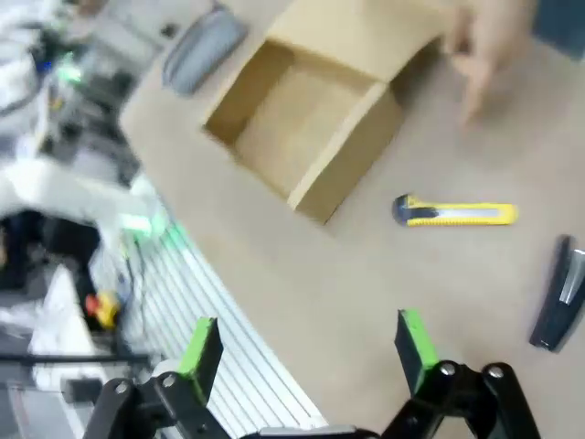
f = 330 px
Between the surface at (x=72, y=322) and the surface at (x=296, y=107), the one more in the foreground is the surface at (x=296, y=107).
Comparing the surface at (x=77, y=322) and the surface at (x=189, y=85), the more distant object is the surface at (x=77, y=322).
In camera coordinates, the surface at (x=492, y=44) has a depth of 9 in.
Comparing the surface at (x=558, y=254) and the surface at (x=455, y=94), the more distant object is the surface at (x=455, y=94).
As the crow flies, the surface at (x=296, y=107) to the surface at (x=77, y=322) is 33 in.
